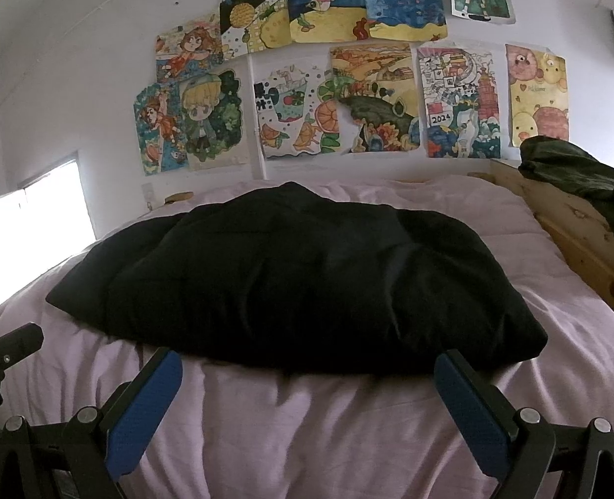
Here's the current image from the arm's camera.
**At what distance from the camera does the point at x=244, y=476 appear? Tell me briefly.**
The camera is 174 mm from the point at x=244, y=476.

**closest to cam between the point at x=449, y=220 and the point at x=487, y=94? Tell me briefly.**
The closer one is the point at x=449, y=220.

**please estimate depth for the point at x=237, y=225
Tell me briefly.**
Roughly 291 mm.

